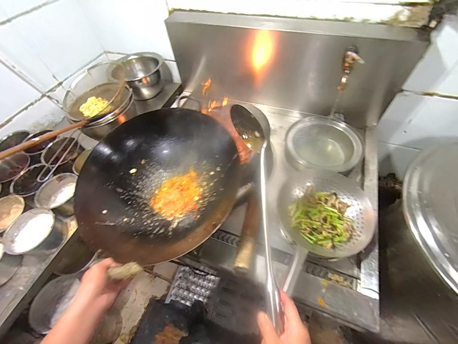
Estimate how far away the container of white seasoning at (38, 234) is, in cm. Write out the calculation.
Opposite edges: (0, 238), (68, 233)
True size: about 24.0 cm
Apparent size = sqrt((68 - 0)^2 + (238 - 233)^2) = 68 px
Focal length: about 210 px
Distance from the camera = focal length * true size / apparent size = 210 * 24.0 / 68 = 74.1 cm
